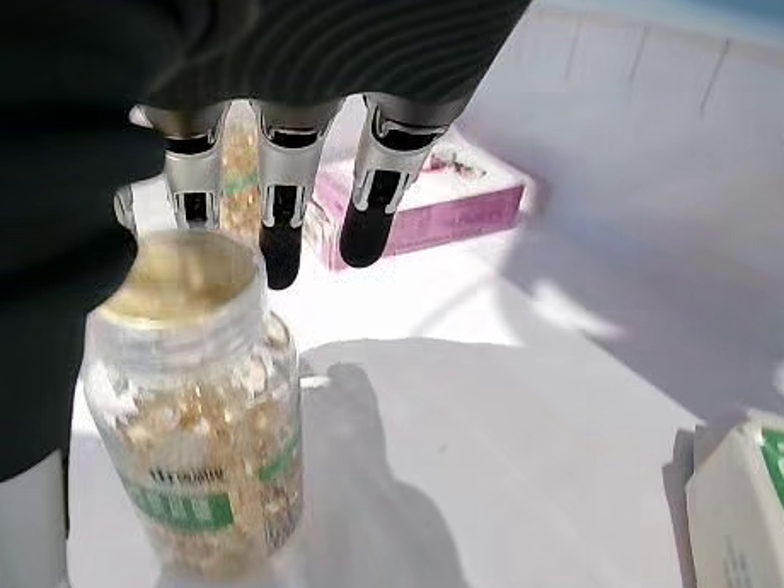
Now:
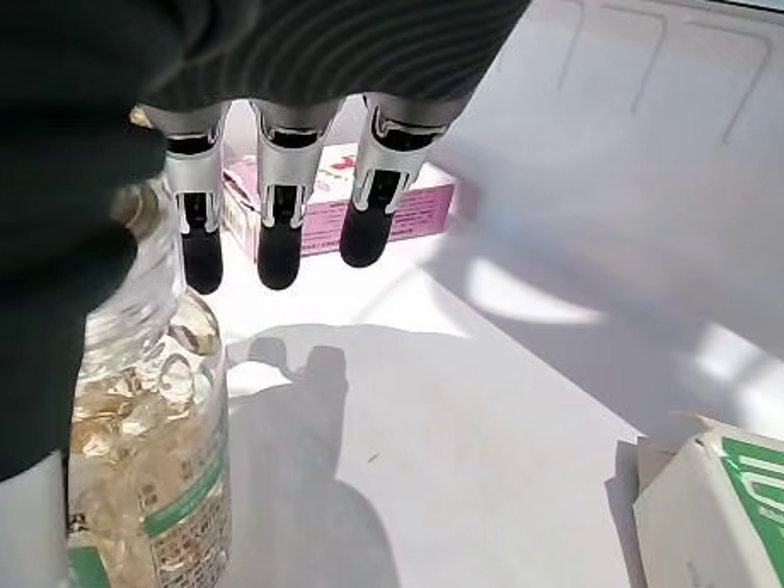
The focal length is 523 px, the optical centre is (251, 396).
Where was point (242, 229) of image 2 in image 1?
[318, 239]
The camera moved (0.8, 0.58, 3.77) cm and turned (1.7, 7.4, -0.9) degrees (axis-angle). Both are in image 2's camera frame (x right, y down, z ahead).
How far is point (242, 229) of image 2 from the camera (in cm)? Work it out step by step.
Same point in image 1: (318, 239)
Lens distortion: small
Corrected for the turn = (318, 239) rotated by (-1.7, -7.4, 0.9) degrees = (252, 258)
Parallax in y = 258 - 229 = 29 px
Pixels from centre = 258 - 396 = -138 px
Depth = (focal length · move down - pixels from centre · move ahead) / parallax = (523 · 0.58 - (-138) · 3.77) / 29 = (303.34 - (-520.26)) / 29 = 823.6 / 29 = 28.4 cm
